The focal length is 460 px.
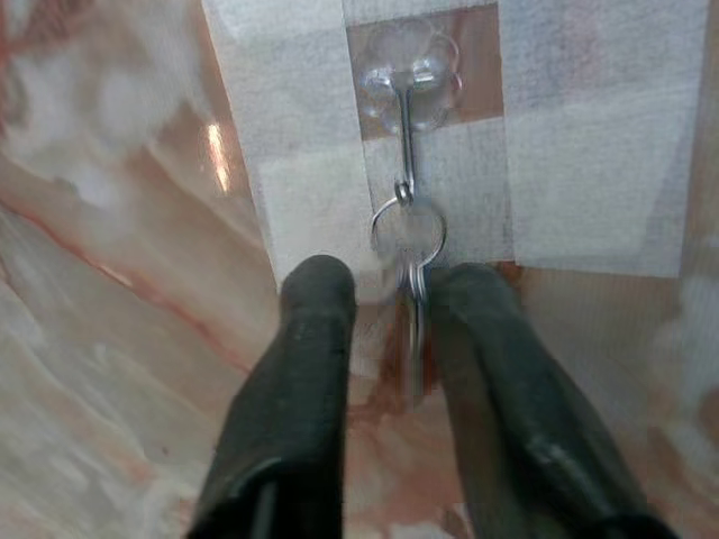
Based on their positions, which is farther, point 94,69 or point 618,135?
point 94,69

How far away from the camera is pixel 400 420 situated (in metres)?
0.135

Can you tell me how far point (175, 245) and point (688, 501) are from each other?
15.6cm

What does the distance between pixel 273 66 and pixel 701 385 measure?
0.391 ft

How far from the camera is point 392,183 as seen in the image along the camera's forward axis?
4.17 inches

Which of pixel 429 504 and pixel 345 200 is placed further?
pixel 429 504

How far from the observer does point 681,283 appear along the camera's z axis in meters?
0.094

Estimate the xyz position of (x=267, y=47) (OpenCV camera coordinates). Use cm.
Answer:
(-2.0, -4.8, 9.8)

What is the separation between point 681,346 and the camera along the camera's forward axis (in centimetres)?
10.0

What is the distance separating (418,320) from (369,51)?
0.063 meters

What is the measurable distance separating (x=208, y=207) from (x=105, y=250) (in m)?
0.047

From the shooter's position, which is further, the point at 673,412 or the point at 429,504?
the point at 429,504

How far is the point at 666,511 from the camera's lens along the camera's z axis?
12.3cm

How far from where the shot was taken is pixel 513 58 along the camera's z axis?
9.0cm

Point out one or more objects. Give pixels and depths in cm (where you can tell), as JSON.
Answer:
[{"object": "hook", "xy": [404, 134], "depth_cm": 10.2}, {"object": "key ring", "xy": [407, 231]}, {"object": "keys", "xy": [411, 326], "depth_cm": 11.7}]

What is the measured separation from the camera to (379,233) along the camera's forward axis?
0.111 m

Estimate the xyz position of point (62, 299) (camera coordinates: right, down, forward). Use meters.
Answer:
(-0.108, 0.010, 0.165)

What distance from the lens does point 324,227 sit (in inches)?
4.49
